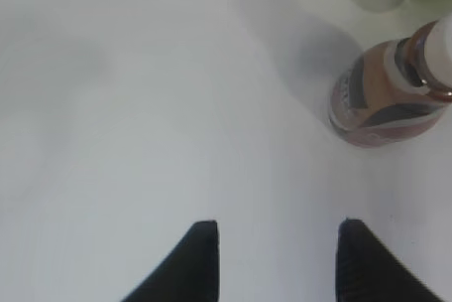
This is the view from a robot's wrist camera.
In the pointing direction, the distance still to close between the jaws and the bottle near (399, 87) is 13.0 cm.
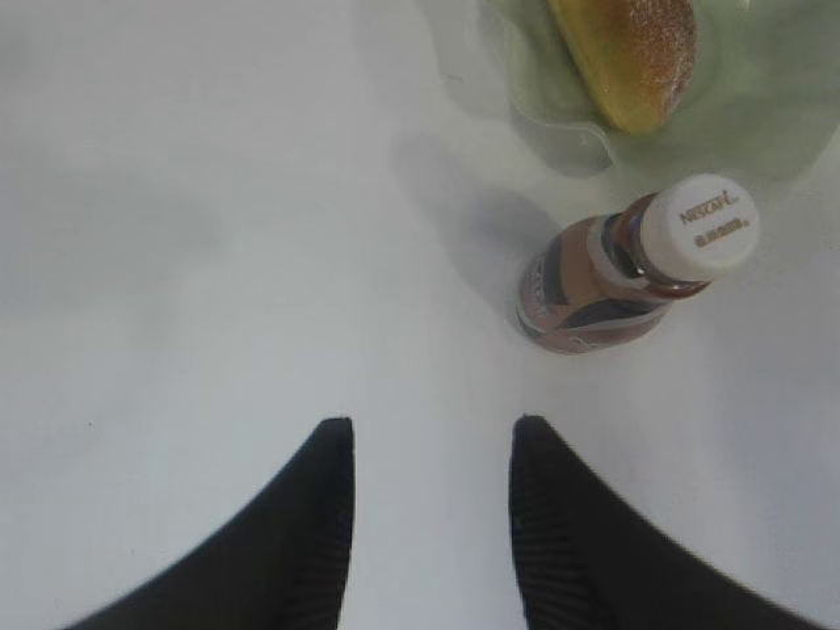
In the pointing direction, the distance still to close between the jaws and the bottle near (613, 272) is 12.0 cm.
